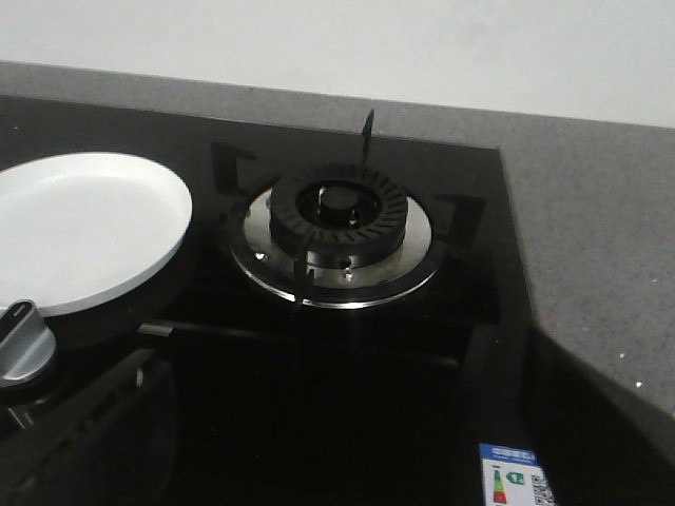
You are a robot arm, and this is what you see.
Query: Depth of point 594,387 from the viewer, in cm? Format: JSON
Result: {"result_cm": 8.1}
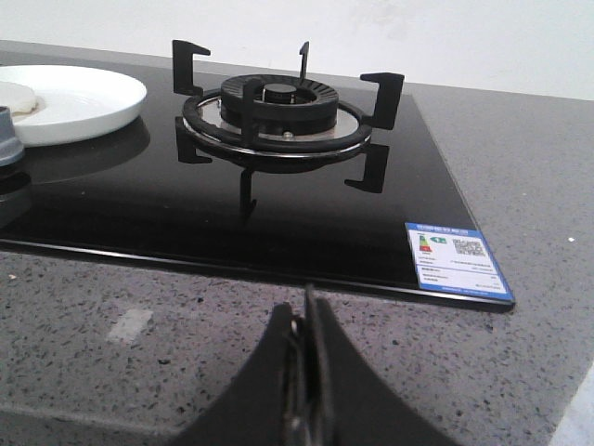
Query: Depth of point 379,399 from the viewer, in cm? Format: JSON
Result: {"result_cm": 6.8}
